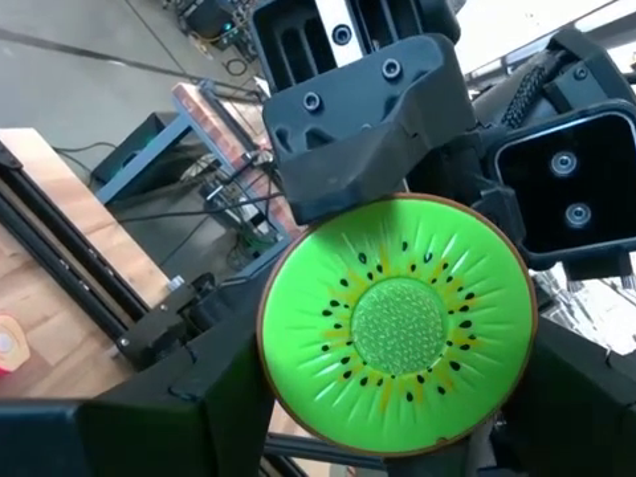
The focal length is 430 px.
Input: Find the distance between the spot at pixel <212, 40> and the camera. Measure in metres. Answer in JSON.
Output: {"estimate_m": 4.990}
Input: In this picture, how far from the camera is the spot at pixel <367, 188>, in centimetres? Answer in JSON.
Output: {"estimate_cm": 7.1}
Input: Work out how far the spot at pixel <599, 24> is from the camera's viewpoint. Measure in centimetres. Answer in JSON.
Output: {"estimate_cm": 192.3}
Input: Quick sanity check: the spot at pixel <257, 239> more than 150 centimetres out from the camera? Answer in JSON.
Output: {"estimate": true}
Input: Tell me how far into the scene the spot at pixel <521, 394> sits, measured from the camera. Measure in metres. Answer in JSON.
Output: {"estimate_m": 0.079}
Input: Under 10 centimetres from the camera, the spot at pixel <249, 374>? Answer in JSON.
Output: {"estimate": true}
